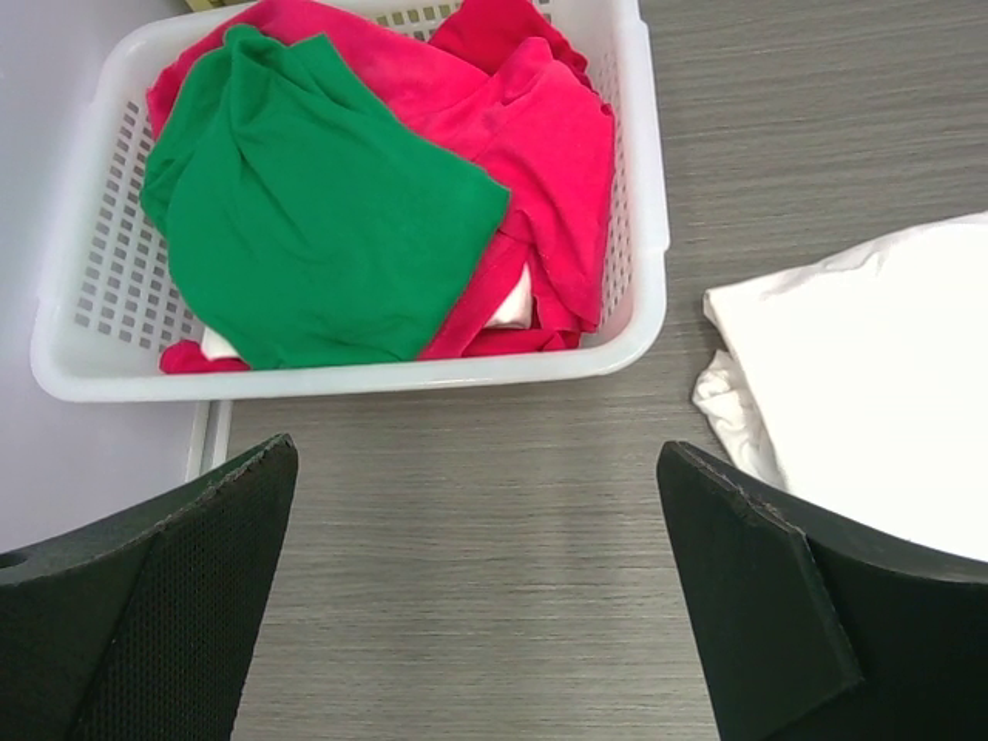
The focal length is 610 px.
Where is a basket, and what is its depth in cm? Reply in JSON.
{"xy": [111, 309], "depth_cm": 37.6}
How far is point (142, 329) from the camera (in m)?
0.395
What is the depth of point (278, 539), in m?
0.136
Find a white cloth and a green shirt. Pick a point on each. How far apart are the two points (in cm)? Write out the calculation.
White cloth: at (845, 397), depth ≈ 31.6 cm
Green shirt: at (328, 235), depth ≈ 32.5 cm
Gap across the image ≈ 28.7 cm
Depth gap = 32.5 − 31.6 = 0.9 cm
Straight-line distance = √(gap across the image² + depth gap²) = √(28.7² + 0.9²) = 28.7 cm
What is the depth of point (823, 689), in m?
0.078
